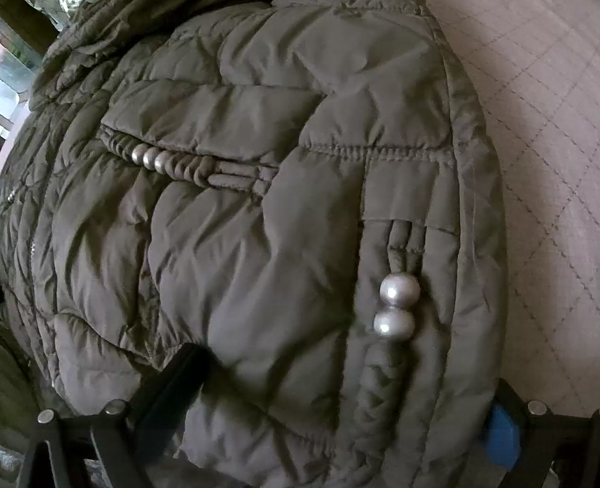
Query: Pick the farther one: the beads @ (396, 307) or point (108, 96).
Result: Point (108, 96)
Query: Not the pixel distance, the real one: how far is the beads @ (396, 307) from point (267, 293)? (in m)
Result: 0.037 m
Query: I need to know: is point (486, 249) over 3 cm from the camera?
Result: Yes
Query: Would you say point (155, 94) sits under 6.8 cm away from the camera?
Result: No
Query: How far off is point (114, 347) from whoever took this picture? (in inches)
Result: 4.3 in
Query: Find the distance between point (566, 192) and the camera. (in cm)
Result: 10.0 cm
